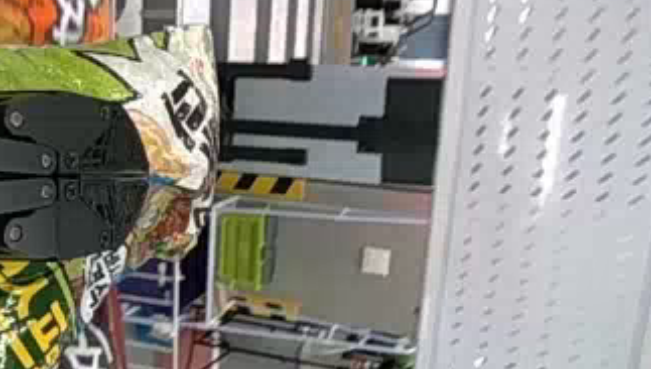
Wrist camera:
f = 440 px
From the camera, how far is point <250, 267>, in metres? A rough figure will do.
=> 1.90 m
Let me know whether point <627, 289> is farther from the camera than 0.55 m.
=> No
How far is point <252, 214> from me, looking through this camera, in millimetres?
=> 1882 mm
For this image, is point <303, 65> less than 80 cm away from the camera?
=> No
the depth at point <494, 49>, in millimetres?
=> 365 mm
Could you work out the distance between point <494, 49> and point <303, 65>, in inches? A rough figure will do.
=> 50 in
